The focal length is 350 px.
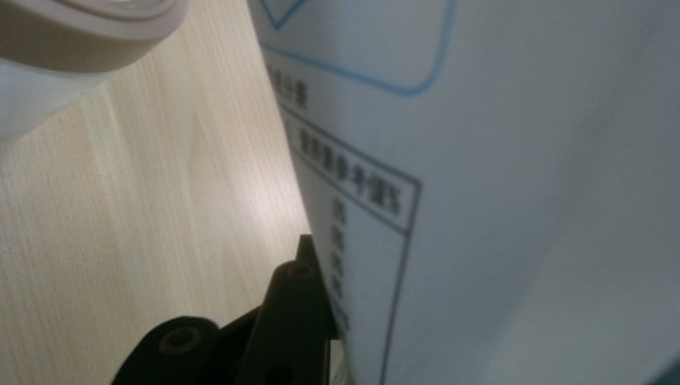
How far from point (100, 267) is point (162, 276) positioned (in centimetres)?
2.9

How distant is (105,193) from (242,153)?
0.106 m

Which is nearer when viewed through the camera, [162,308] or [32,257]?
[32,257]

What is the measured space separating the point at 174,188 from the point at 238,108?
0.095 meters

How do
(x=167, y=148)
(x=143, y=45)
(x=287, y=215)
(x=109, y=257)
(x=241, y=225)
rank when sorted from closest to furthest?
(x=143, y=45) → (x=109, y=257) → (x=167, y=148) → (x=241, y=225) → (x=287, y=215)

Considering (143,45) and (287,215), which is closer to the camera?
(143,45)

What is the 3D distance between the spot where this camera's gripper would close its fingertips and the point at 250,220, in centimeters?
14.1

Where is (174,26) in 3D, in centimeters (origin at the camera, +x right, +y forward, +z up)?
(-4.2, 8.8, 4.2)

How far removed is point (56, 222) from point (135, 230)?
3.2 cm

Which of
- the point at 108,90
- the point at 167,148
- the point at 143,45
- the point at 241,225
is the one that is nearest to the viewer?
the point at 143,45

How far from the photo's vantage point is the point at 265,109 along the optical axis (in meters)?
0.293

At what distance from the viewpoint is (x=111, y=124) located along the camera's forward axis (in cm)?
16.7

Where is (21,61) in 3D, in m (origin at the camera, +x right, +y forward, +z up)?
(-0.062, 0.067, 0.025)

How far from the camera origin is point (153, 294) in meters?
0.159

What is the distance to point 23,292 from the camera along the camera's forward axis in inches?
4.70

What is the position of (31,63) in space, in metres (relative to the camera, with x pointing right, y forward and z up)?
(-0.061, 0.068, 0.025)

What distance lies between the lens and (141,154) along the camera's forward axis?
0.176 m

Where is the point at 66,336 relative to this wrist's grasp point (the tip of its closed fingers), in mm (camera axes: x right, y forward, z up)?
(-108, 14, -46)

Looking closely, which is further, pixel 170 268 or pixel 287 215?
pixel 287 215

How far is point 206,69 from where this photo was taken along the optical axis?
24.1 cm

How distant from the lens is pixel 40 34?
0.207 ft

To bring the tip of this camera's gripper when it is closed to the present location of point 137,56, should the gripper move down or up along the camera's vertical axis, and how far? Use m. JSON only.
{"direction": "up", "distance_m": 0.039}

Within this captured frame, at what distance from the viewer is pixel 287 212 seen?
0.906 ft

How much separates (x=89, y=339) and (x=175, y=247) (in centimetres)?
5.5

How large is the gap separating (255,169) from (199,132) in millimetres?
51

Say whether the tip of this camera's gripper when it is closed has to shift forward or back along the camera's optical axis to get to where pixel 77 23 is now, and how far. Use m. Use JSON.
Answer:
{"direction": "back", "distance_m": 0.047}

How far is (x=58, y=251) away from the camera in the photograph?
132mm
